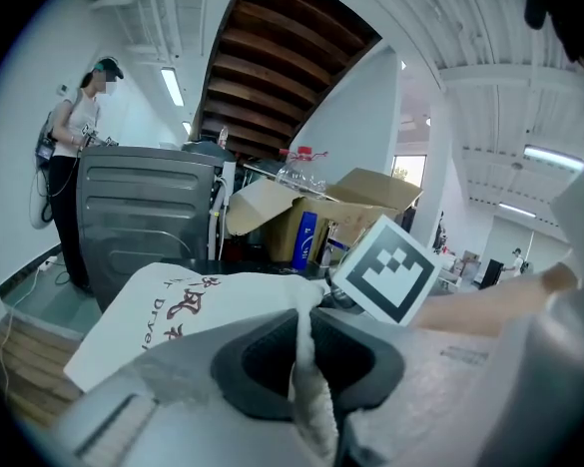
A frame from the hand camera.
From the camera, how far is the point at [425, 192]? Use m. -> About 1.236 m
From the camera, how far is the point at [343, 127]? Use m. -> About 1.189 m
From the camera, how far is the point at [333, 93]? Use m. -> About 1.285 m
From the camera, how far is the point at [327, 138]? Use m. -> About 1.377 m
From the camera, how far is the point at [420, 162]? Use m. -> About 2.962 m
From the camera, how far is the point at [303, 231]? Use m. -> About 0.437 m
